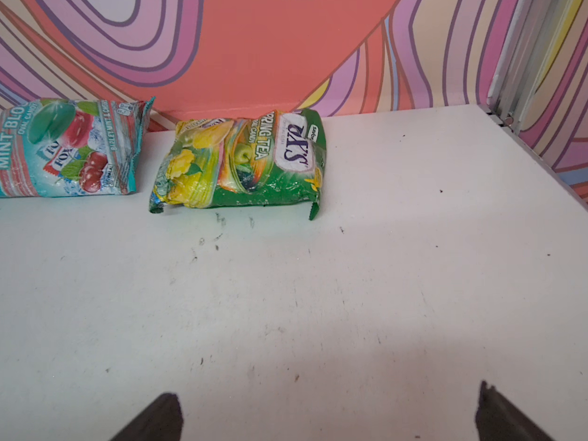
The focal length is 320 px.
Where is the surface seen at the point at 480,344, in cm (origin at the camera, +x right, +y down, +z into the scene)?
(11.0, 6.8, 17.4)

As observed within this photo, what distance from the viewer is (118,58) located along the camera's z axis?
1.240 ft

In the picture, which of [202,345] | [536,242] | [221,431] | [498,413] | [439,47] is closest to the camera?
[498,413]

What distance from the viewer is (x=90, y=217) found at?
285mm

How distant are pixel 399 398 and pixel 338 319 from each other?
5.4 cm

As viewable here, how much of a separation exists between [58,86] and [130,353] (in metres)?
0.341

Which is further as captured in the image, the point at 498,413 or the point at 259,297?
the point at 259,297

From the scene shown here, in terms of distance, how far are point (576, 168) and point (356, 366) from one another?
1.110 ft

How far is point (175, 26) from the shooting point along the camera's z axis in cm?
36.0

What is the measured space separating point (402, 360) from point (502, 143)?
10.25 inches

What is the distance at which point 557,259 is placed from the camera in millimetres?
209

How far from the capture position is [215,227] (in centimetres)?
26.3

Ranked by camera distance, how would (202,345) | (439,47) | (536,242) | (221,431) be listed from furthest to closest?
(439,47) > (536,242) > (202,345) > (221,431)

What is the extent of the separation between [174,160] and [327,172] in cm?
13.3

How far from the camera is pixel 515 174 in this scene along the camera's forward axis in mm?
277

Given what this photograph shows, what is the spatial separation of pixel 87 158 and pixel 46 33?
16.1 centimetres

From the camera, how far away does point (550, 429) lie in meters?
0.141

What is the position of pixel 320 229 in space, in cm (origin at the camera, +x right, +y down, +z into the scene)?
(2.2, 0.7, 25.1)

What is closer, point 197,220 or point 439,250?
point 439,250

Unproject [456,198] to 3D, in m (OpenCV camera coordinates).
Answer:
(0.142, -0.018, 0.263)

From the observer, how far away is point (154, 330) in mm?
203

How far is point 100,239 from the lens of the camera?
0.870 ft

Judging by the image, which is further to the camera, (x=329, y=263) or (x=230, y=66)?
(x=230, y=66)
